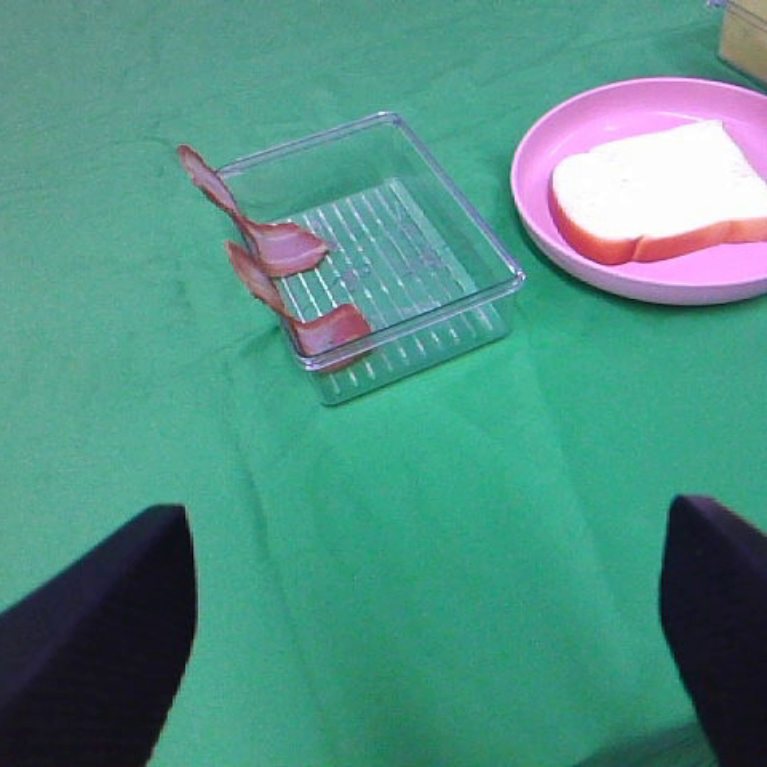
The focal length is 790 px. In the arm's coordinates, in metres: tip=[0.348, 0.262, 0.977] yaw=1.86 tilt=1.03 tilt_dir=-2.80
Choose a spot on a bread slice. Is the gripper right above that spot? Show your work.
Bread slice: pixel (671, 192)
Going straight down, the gripper lands: below the picture
Offset right in the picture ≈ 0.141 m
Offset up in the picture ≈ 0.337 m
Picture right, in the arm's axes = (cos(yaw), sin(yaw)) = (cos(1.86), sin(1.86)) = (-0.285, 0.958)
Picture up, in the arm's axes = (-sin(yaw), cos(yaw)) = (-0.958, -0.285)
Move = offset right * picture right + offset up * picture up = 0.141 * (-0.285, 0.958) + 0.337 * (-0.958, -0.285) = (-0.363, 0.039) m
Target = tip + move = (0.348, 0.262) + (-0.363, 0.039) = (-0.015, 0.301) m
Distance to move = sqrt((-0.363)^2 + 0.039^2) = 0.365 m
Lined up (within 0.02 m)? 0.365 >= 0.02, so no
